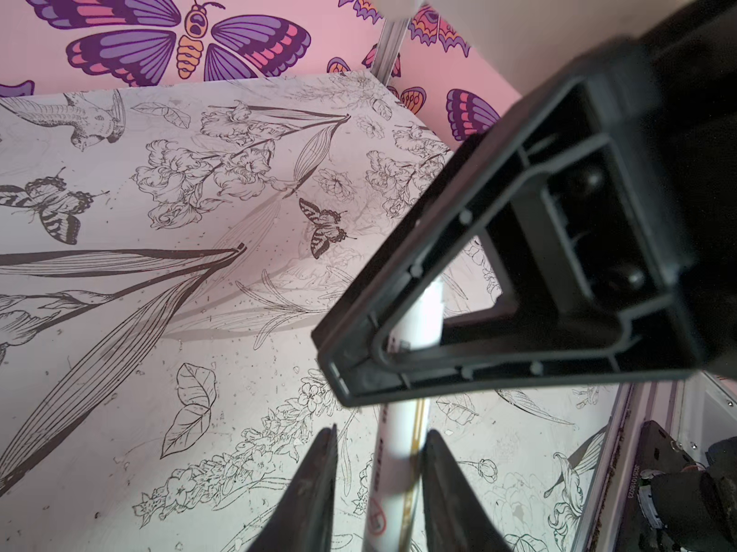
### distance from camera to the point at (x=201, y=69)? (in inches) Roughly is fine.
18 inches

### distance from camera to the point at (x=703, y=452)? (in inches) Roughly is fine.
16 inches

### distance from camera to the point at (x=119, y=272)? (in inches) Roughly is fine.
11 inches

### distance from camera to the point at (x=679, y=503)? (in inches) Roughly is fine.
12 inches

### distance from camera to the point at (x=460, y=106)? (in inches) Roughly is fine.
24 inches

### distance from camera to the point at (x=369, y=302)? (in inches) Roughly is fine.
3 inches

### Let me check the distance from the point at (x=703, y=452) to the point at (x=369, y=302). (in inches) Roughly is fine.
24 inches

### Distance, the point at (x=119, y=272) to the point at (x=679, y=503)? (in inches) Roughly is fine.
23 inches

